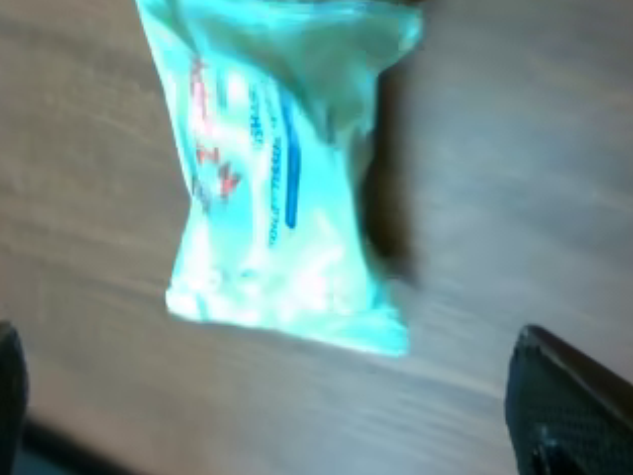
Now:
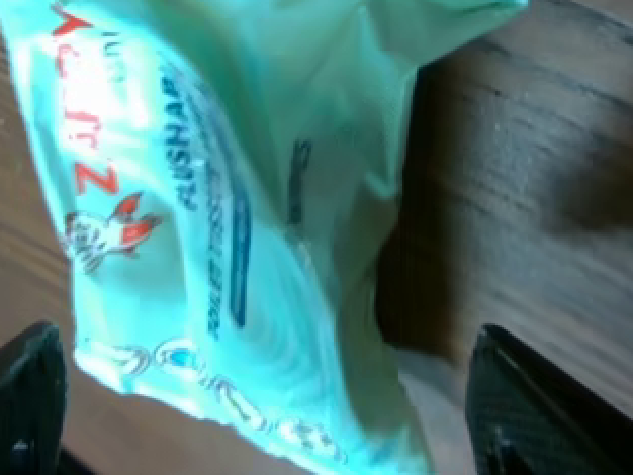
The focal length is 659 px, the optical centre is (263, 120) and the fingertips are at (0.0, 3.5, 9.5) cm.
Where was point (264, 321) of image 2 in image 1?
[309, 216]
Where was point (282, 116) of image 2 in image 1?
[317, 96]
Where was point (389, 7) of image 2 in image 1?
[361, 39]
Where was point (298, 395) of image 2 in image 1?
[328, 264]
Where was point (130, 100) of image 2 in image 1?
[229, 105]
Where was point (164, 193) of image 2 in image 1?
[245, 157]
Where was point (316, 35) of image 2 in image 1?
[328, 59]
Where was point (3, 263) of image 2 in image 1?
[67, 274]
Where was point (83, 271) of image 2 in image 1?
[201, 209]
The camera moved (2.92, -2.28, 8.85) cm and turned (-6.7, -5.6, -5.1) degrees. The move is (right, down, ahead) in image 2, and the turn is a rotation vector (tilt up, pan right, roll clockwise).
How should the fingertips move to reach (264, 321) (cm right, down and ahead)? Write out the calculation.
In image 1: (309, 216)
Lens distortion: small
Corrected for the turn = (309, 216) rotated by (6.7, 5.6, 5.1) degrees = (368, 146)
Shift in y = 146 − 321 = -175 px
Pixels from centre = 146 − 120 = 26 px
Depth = (focal length × move down − pixels from centre × move ahead) ÷ shift = (659 × (-2.28) − 26 × 8.85) ÷ (-175) = (-1502.52 − 230.1) ÷ (-175) = -1732.62 ÷ (-175) = 9.9 cm
Right of the camera = (x − centre x) × depth ÷ focal length = (264 − 263) × 9.9 ÷ 659 = 0.0 cm
Down from the camera = (y − centre y) × depth ÷ focal length = (321 − 120) × 9.9 ÷ 659 = 3.0 cm
Offset = (right, down, depth) − fingertips = (0.0, 3.0, 9.9) − (0.0, 3.5, 9.5) = (0.0, -0.5, 0.4) cm
Is that point where the fingertips would close? maybe
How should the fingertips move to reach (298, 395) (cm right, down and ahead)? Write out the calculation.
In image 1: (328, 264)
Lens distortion: small
Corrected for the turn = (328, 264) rotated by (6.7, 5.6, 5.1) degrees = (382, 194)
Shift in y = 194 − 395 = -201 px
Pixels from centre = 194 − 120 = 74 px
Depth = (focal length × move down − pixels from centre × move ahead) ÷ shift = (659 × (-2.28) − 74 × 8.85) ÷ (-201) = (-1502.52 − 654.9) ÷ (-201) = -2157.42 ÷ (-201) = 10.7 cm
Right of the camera = (x − centre x) × depth ÷ focal length = (298 − 263) × 10.7 ÷ 659 = 0.6 cm
Down from the camera = (y − centre y) × depth ÷ focal length = (395 − 120) × 10.7 ÷ 659 = 4.5 cm
Offset = (right, down, depth) − fingertips = (0.6, 4.5, 10.7) − (0.0, 3.5, 9.5) = (0.6, 1.0, 1.2) cm
Is that point where the fingertips would close? maybe
